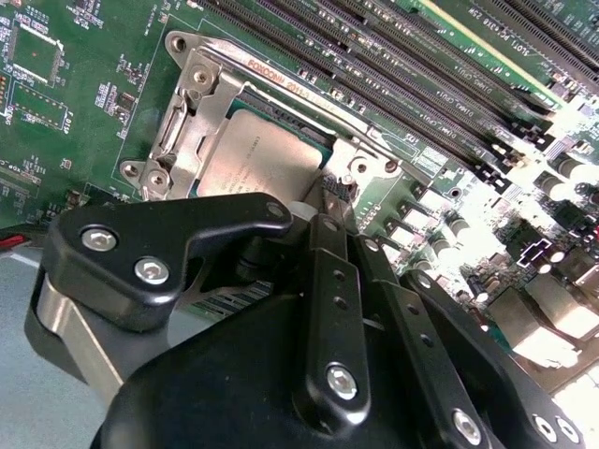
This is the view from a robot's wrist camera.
Along the camera's viewing axis, the small silvery square cpu near 257,159 is 14 cm out.
The distance between the lens and point 455,65 is 13 cm.
The distance from the camera to the thin silvery frame-shaped cpu cover near 192,98 is 14 cm.
The depth at point 341,109 is 14 cm.
Point 252,176 sits 15 cm from the camera.
Measured in 3D, the distance from the small silvery square cpu near 257,159 to the thin silvery frame-shaped cpu cover near 192,98 is 3 cm.
